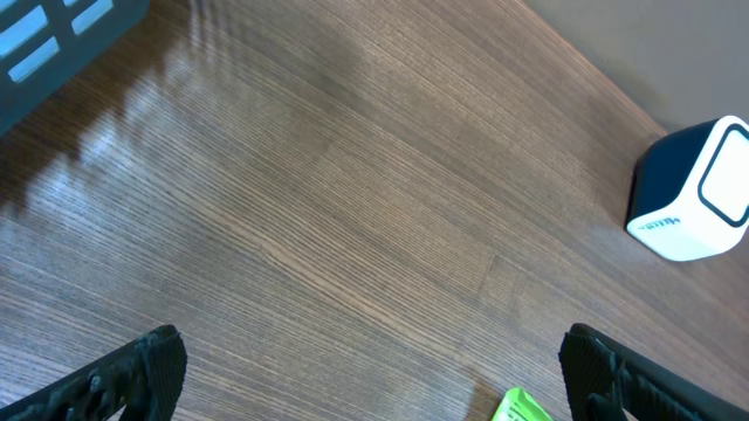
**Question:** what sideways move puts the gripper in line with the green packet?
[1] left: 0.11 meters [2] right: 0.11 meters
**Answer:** 2

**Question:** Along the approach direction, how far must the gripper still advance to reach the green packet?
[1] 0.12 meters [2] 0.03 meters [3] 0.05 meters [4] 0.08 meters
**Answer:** 1

